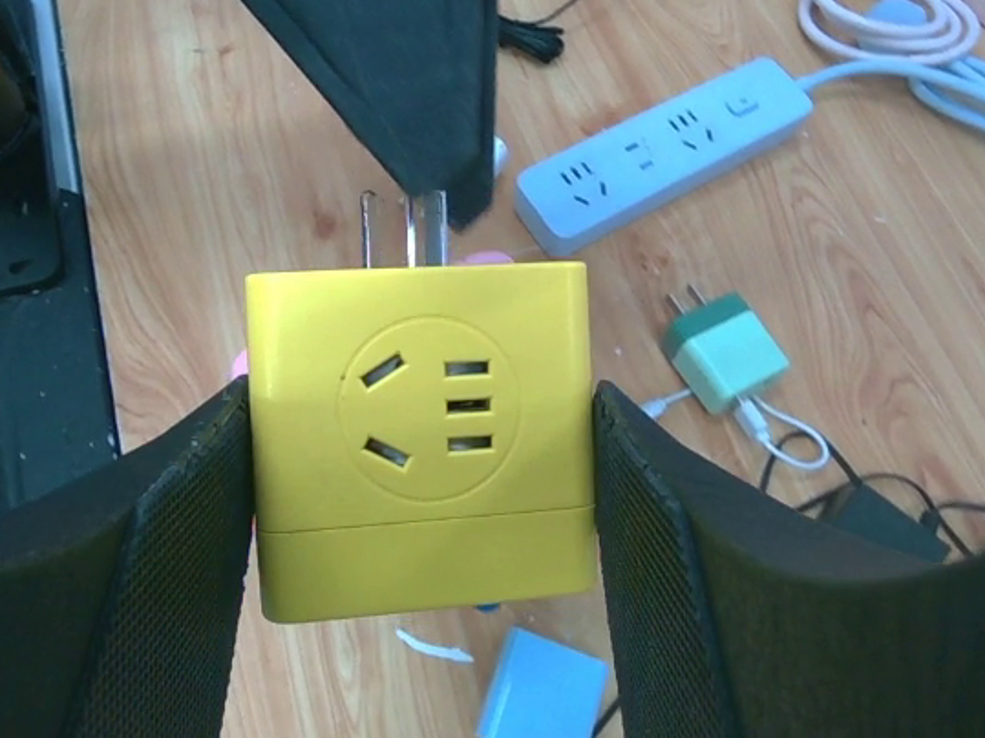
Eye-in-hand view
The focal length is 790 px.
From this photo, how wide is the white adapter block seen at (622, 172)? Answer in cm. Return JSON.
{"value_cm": 4.7}
